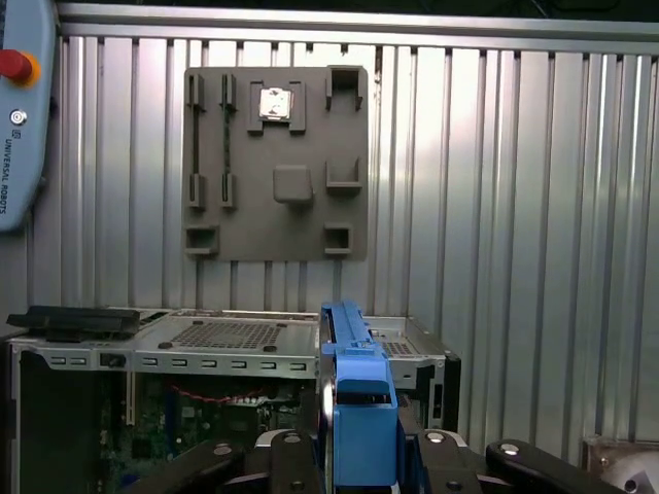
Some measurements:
From the look of it, the spot at 565,398 is 481 millimetres from the camera.
Relative to the camera, the disk at pixel 355,401 sits at a depth of 134 millimetres.
From the disk at pixel 355,401 to the teach pendant at pixel 20,112 it is 487 millimetres.
The distance between the lens and the teach pendant at pixel 20,112 is 426 millimetres.
